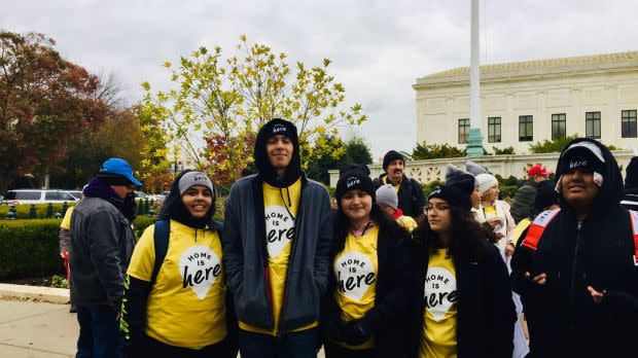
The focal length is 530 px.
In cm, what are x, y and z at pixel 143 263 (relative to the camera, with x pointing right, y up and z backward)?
(-106, -51, -319)

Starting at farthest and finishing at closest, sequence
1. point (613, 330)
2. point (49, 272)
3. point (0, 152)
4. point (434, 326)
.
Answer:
point (0, 152)
point (49, 272)
point (434, 326)
point (613, 330)

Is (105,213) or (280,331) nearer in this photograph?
(280,331)

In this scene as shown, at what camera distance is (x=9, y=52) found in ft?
94.4

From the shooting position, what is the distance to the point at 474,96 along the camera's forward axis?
2444 cm

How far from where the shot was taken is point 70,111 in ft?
100

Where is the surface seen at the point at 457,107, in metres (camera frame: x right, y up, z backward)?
(12.38, 6.40, -47.09)

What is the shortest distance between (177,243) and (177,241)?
0.04 ft

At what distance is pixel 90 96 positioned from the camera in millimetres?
35812

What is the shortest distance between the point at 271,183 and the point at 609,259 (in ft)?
6.21

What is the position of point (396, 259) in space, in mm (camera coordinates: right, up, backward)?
(478, -497, -3238)

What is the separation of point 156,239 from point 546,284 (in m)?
2.25

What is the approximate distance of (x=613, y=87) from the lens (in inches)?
1674

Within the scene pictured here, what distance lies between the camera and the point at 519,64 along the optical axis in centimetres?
4981

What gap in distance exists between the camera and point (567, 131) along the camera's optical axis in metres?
44.2

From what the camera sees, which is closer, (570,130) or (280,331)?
(280,331)

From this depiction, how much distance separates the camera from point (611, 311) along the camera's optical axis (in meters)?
2.54

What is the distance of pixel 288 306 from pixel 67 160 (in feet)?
138

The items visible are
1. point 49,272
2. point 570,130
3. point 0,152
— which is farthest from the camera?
point 570,130

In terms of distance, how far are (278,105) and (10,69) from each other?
87.3ft

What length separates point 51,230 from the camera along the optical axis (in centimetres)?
918

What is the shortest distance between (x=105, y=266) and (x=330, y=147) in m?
5.12

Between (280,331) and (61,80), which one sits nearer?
(280,331)
